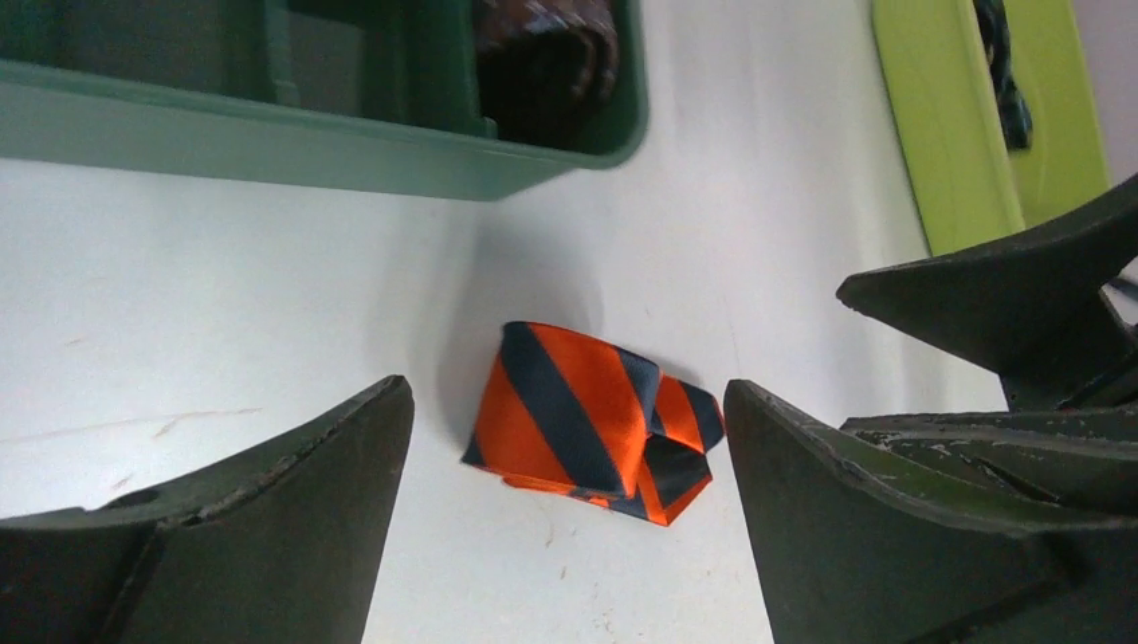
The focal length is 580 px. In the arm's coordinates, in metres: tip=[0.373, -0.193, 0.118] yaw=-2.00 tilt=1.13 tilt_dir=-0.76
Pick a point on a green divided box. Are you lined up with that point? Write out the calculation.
Green divided box: at (306, 93)
Spot straight below the gripper: (413, 396)
Error right in the picture ≈ -0.050 m
Error up in the picture ≈ 0.118 m
Picture right, in the arm's axes = (cos(yaw), sin(yaw)) = (cos(-2.00), sin(-2.00)) = (-0.416, -0.909)
Picture up, in the arm's axes = (-sin(yaw), cos(yaw)) = (0.909, -0.416)
Move = error right × picture right + error up × picture up = -0.050 × (-0.416, -0.909) + 0.118 × (0.909, -0.416) = (0.128, -0.004) m
Goal = tip + move = (0.373, -0.193) + (0.128, -0.004) = (0.501, -0.197) m
Length of the move = √(0.128² + (-0.004)²) = 0.128 m
Lined up (within 0.02 m)? 0.128 ≥ 0.02, so no
